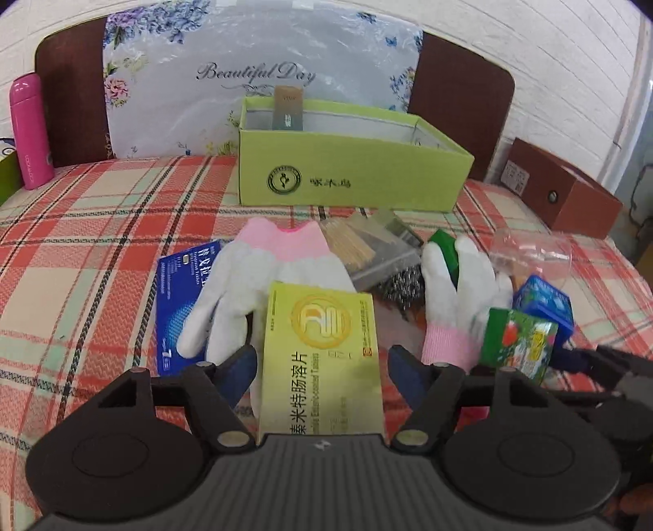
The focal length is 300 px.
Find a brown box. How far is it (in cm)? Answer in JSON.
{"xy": [567, 199], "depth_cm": 38.0}
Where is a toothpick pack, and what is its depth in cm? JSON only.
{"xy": [351, 245], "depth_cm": 25.3}
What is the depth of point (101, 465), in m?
0.04
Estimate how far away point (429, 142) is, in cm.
40.8
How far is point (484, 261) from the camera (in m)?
0.26
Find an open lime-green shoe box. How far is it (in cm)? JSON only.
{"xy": [351, 179], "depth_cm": 31.9}
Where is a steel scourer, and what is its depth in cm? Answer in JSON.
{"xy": [397, 286], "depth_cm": 22.6}
